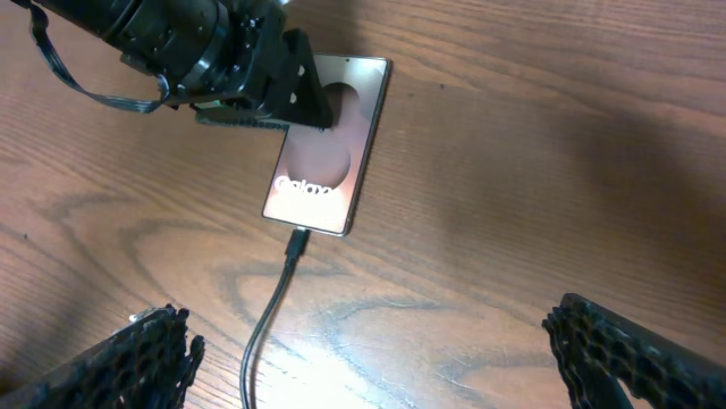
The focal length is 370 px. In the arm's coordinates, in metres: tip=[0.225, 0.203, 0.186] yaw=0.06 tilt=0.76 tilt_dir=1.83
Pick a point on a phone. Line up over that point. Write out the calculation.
Phone: at (315, 182)
Where the gripper would land: (407, 326)
Gap right in the picture: about -0.074 m
Gap up in the picture: about 0.117 m
Picture right, in the arm's axes = (cos(yaw), sin(yaw)) = (cos(0.06), sin(0.06)) = (0.998, 0.060)
Picture up, in the arm's axes = (-sin(yaw), cos(yaw)) = (-0.060, 0.998)
Move = gap right * picture right + gap up * picture up = -0.074 * (0.998, 0.060) + 0.117 * (-0.060, 0.998) = (-0.081, 0.112) m
Target = tip + move = (0.225, 0.203) + (-0.081, 0.112) = (0.144, 0.315) m
Distance to move = sqrt((-0.081)^2 + 0.112^2) = 0.138 m
Already lined up (within 0.02 m)? 0.138 >= 0.02, so no
